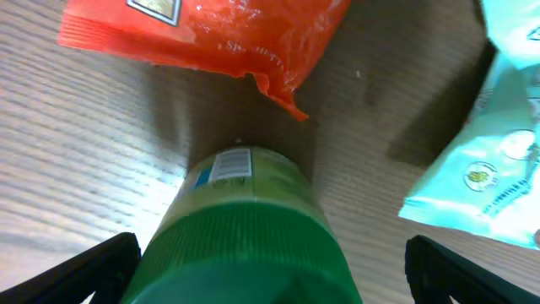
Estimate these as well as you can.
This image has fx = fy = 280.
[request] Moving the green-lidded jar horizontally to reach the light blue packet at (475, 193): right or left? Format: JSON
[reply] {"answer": "right"}
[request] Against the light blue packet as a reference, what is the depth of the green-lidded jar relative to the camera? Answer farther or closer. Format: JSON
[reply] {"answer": "closer"}
